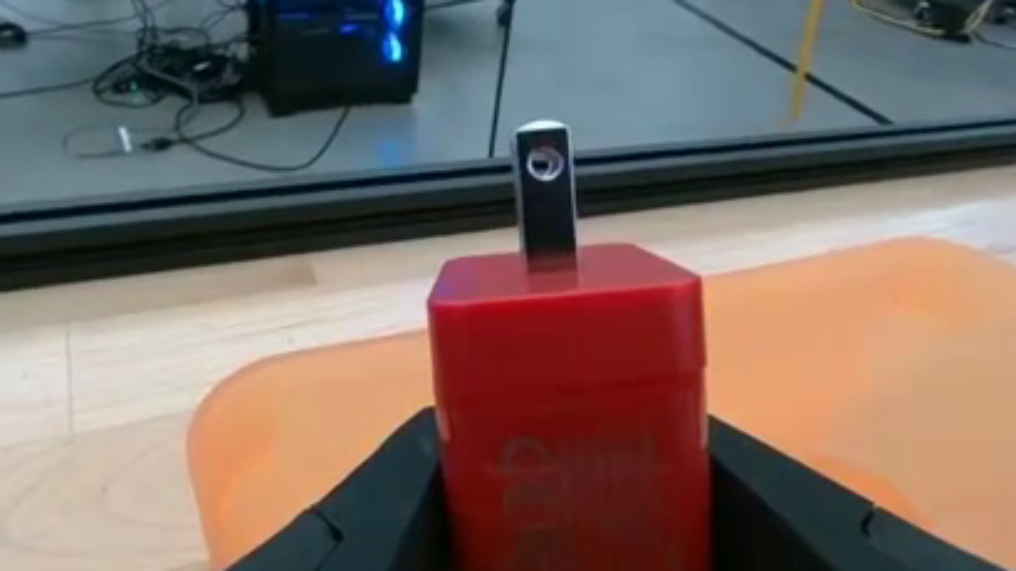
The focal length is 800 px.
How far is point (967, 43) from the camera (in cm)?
374.5
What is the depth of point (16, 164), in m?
1.90
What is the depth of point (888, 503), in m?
0.21
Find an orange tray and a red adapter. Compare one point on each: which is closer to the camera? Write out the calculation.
Orange tray: at (903, 362), depth ≈ 26.4 cm
Red adapter: at (567, 325), depth ≈ 7.8 cm
Depths: 7.8 < 26.4
Closer to the camera: red adapter
